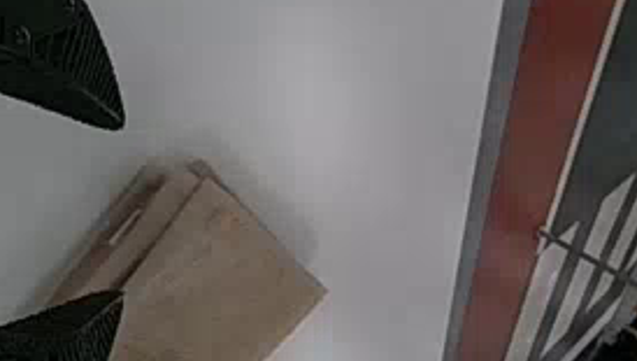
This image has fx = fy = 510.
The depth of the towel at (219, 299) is 0.37 metres.
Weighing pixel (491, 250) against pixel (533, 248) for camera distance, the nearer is pixel (491, 250).
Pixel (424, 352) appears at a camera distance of 0.79 metres.
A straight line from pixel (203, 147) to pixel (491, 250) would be 2.99 metres long.
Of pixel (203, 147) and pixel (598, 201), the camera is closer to pixel (203, 147).
